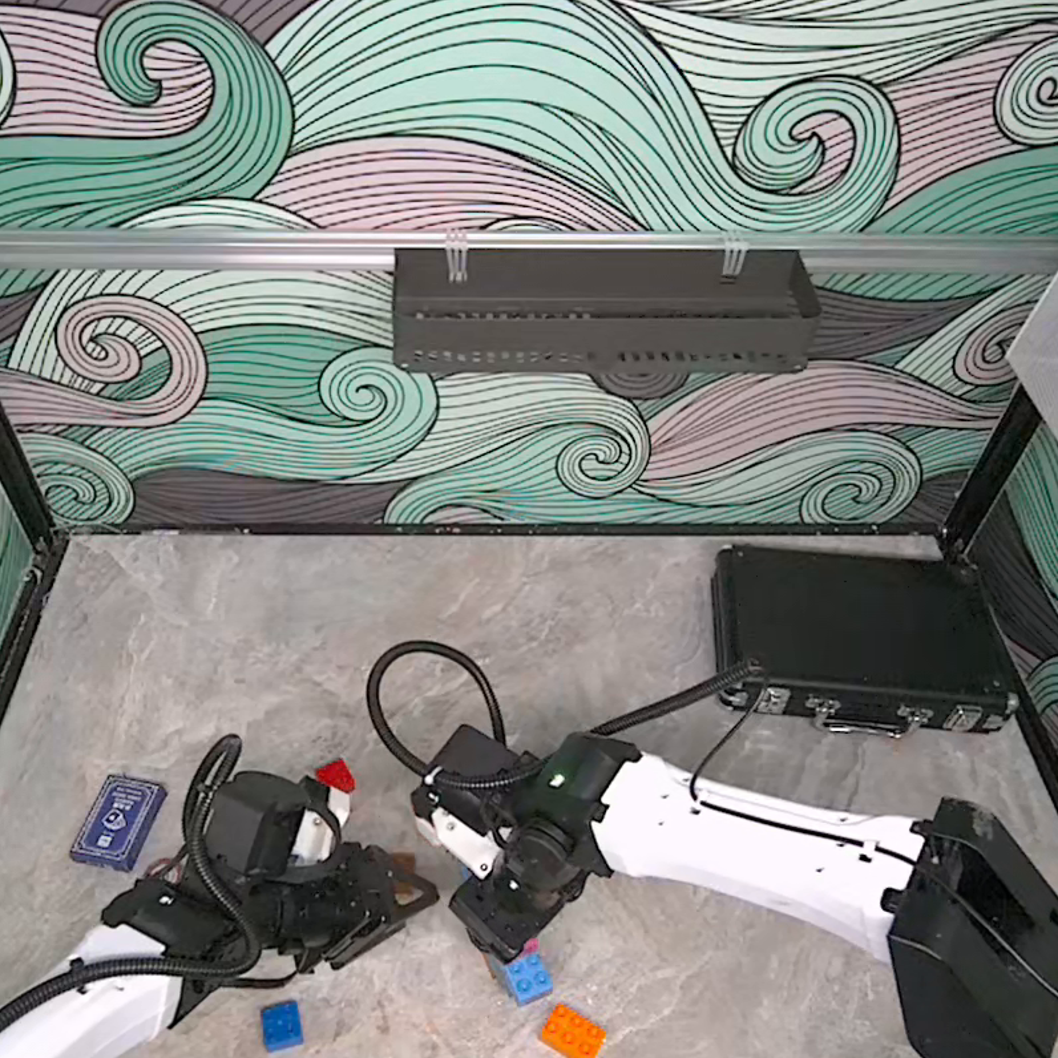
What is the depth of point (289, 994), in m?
0.865
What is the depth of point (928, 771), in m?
1.015
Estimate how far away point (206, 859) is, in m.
0.665
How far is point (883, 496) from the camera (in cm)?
124.9
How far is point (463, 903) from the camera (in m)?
0.740
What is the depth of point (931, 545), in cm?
123.7
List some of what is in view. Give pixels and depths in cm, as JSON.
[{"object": "blue card tag", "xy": [114, 831], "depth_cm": 94.5}, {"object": "blue small lego brick", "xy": [283, 1029], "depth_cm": 83.5}, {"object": "orange lego brick", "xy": [565, 1030], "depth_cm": 83.2}]
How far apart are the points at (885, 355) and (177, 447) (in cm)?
83.1
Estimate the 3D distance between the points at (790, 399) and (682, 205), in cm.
29.1
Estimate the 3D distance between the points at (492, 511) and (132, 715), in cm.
51.7
